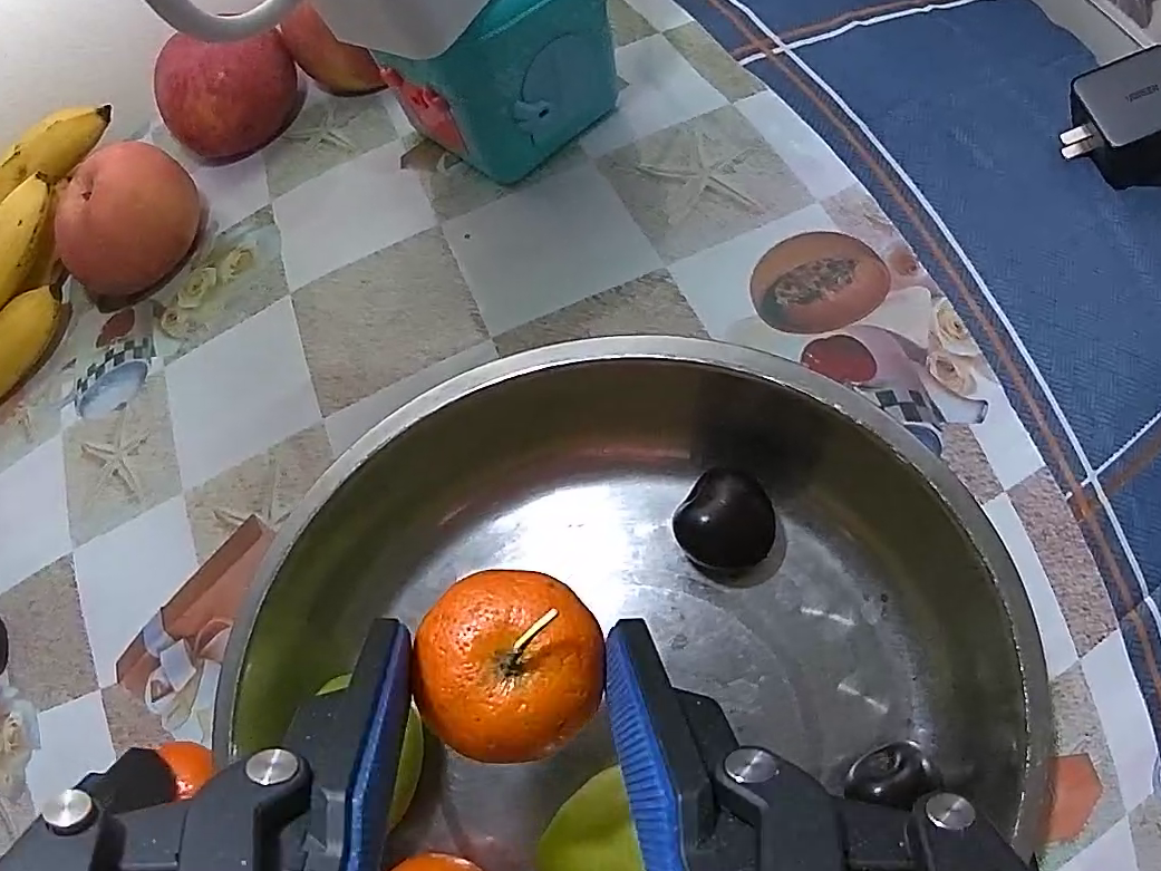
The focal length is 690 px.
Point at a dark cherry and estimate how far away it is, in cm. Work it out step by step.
Pixel: (725, 526)
Edge pixels: (690, 561), (763, 488)
Span in the image = √((763 − 690)² + (561 − 488)²) = 103 px
True span ≈ 2.9 cm
Depth = focal length × true span / span in the image = 690 × 2.9 / 103 = 19.4 cm
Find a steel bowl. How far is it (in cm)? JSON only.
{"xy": [929, 478], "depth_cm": 15.6}
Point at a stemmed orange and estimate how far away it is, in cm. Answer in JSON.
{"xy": [506, 666], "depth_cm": 11.0}
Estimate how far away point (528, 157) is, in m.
0.25
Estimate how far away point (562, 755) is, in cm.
18.9
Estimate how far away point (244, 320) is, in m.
0.27
